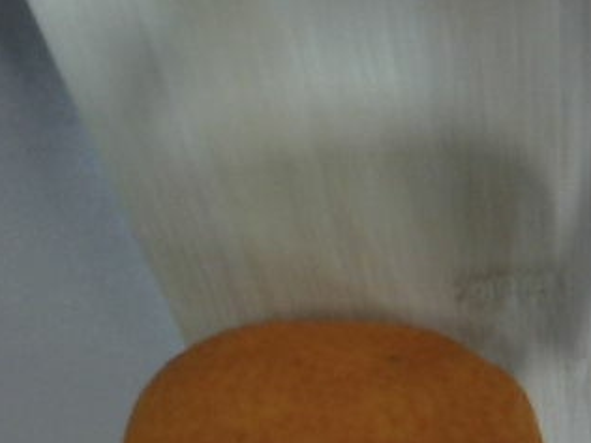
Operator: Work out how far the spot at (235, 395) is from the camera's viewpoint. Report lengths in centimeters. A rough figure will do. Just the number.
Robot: 13
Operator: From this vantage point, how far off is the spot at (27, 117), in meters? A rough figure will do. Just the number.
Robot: 0.15
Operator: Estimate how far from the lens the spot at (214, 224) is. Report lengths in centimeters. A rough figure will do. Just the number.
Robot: 15
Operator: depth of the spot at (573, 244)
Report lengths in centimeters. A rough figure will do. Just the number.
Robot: 15
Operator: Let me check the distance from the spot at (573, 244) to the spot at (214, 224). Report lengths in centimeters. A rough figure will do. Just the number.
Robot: 6
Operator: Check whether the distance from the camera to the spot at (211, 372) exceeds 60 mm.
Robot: yep
